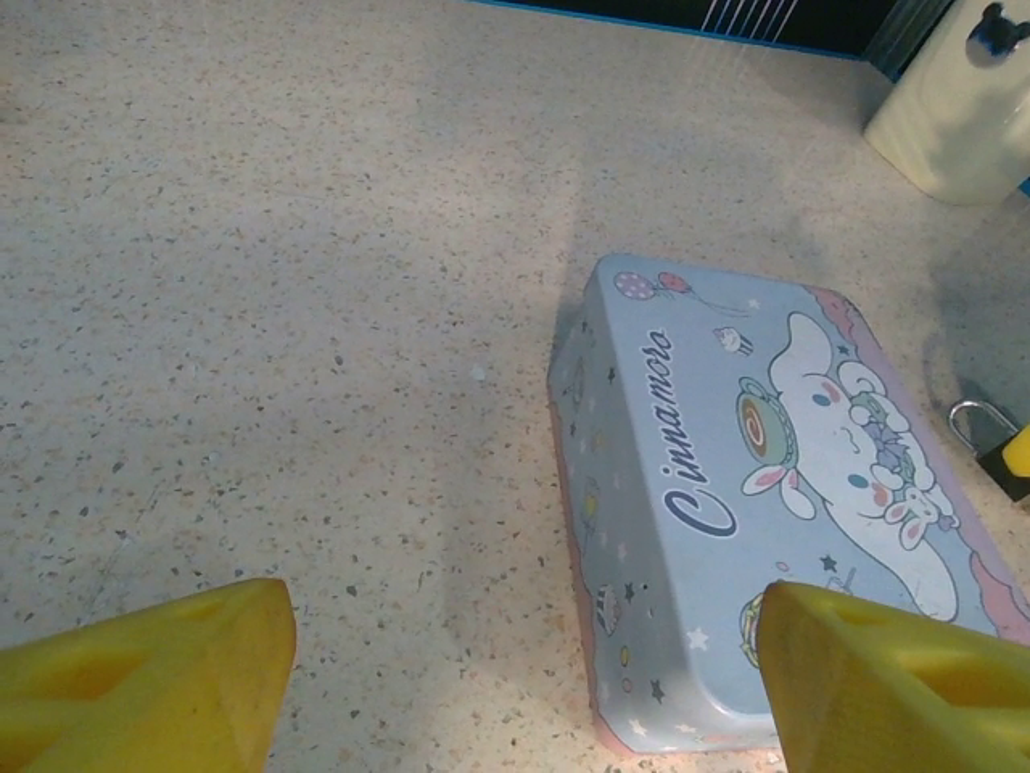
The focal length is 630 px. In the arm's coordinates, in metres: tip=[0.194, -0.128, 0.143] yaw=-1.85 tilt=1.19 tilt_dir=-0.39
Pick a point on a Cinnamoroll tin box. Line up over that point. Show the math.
Cinnamoroll tin box: at (771, 498)
Going straight down, the gripper lands at: (401, 764)
Offset right in the image ≈ 0.099 m
Offset up in the image ≈ 0.069 m
Image right, in the arm's axes = (cos(yaw), sin(yaw)) = (cos(-1.85), sin(-1.85)) = (-0.276, -0.961)
Image up, in the arm's axes = (-sin(yaw), cos(yaw)) = (0.961, -0.276)
Move = offset right × image right + offset up × image up = 0.099 × (-0.276, -0.961) + 0.069 × (0.961, -0.276) = (0.039, -0.114) m
Target = tip + move = (0.194, -0.128) + (0.039, -0.114) = (0.233, -0.242) m
Distance to move = √(0.039² + (-0.114)²) = 0.120 m
Lined up before moving (within 0.02 m)? 0.120 ≥ 0.02, so no
